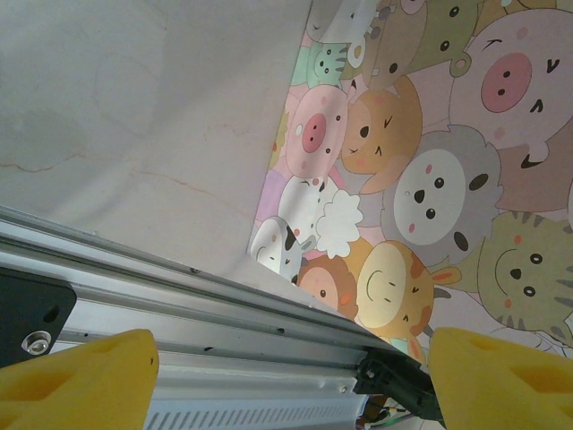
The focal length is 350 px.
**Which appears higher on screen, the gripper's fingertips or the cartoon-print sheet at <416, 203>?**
the cartoon-print sheet at <416, 203>

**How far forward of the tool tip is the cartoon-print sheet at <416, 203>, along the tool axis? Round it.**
10 cm

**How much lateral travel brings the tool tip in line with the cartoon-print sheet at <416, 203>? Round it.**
right 7 cm

